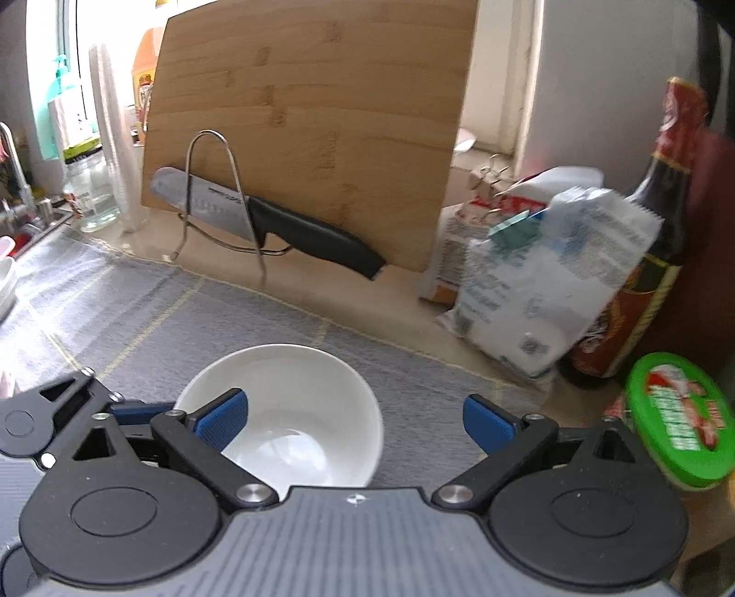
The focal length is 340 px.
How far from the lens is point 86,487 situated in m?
0.04

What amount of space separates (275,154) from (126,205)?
291 mm

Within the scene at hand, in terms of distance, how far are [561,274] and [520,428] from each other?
0.15 meters

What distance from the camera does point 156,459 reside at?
0.07 metres

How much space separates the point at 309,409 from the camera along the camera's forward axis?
0.20m

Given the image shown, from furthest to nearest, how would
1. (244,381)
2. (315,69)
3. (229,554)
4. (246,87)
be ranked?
(246,87), (315,69), (244,381), (229,554)

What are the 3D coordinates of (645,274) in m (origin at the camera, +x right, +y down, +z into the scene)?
(0.182, -0.025, 0.157)

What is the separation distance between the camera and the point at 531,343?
217 mm

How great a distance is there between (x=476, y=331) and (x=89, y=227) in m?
0.58

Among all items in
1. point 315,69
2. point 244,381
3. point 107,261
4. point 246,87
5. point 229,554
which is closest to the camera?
point 229,554

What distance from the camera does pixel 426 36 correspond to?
0.608ft

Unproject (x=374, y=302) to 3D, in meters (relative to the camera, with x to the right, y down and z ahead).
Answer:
(0.016, -0.011, 0.304)

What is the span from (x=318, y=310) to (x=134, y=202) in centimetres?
33.8

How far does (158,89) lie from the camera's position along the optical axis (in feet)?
0.93

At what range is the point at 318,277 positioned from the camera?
0.33 meters

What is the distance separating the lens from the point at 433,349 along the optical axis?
264 mm

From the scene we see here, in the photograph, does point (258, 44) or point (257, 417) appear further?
point (258, 44)

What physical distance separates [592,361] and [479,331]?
9.5cm

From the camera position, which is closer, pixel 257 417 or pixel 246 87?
pixel 257 417

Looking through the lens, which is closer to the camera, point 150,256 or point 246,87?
point 246,87

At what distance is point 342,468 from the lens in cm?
17.1

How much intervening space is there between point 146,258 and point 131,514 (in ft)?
1.29

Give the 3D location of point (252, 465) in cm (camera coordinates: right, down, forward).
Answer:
(-6.1, 9.0, 18.4)
